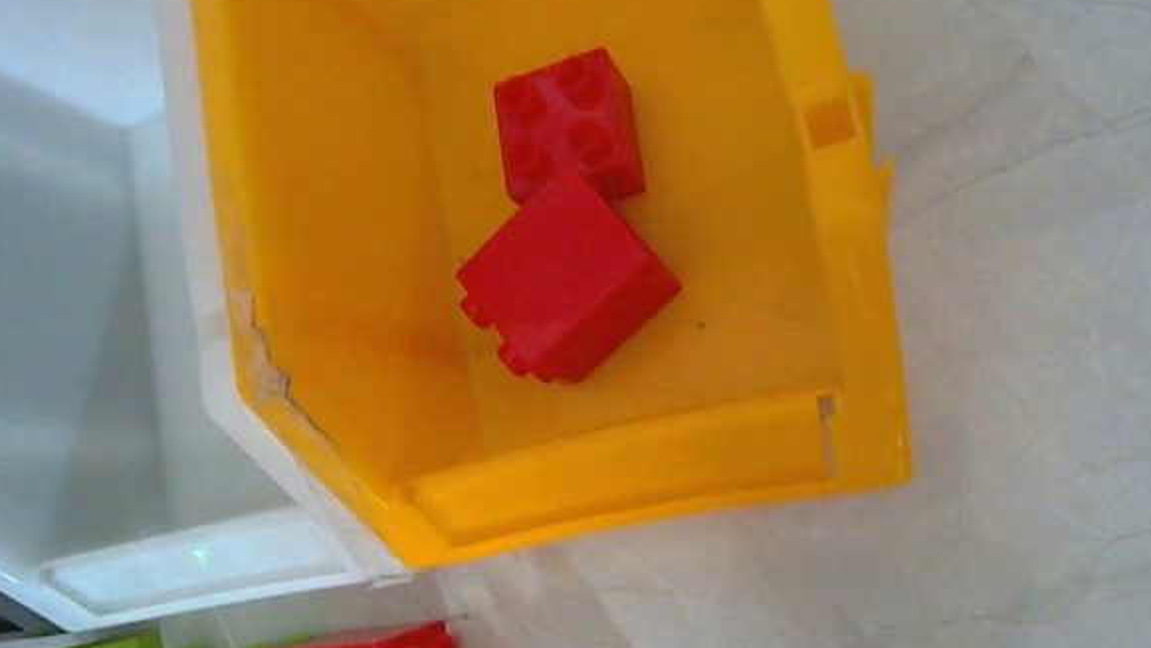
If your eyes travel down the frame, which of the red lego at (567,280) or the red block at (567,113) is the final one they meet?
the red lego
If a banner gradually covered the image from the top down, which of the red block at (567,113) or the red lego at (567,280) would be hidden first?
the red block
